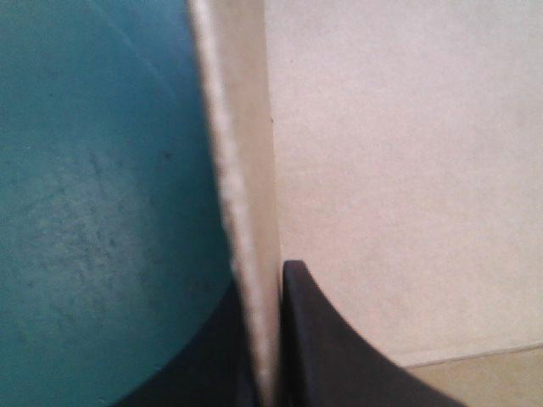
<question>Which sits in front relative to the camera, pixel (359, 365) or pixel (187, 318)?</question>
<answer>Pixel (359, 365).</answer>
<question>Where along the depth axis is pixel (211, 190), counting from the camera in centimetres?</question>
<answer>About 16.0 cm.</answer>
<question>hey which is further back, pixel (363, 351) or pixel (81, 213)</question>
<answer>Pixel (81, 213).</answer>
<question>What's the camera's distance to pixel (105, 203) in centimetres?</question>
<answer>About 16.0 cm.</answer>
<question>What's the camera depth reading for pixel (142, 71) in centimetres?</question>
<answer>About 15.0 cm.</answer>
<question>How far does pixel (187, 318) sit from pixel (81, 213) in centimetres?</question>
<answer>About 5.9 cm.</answer>
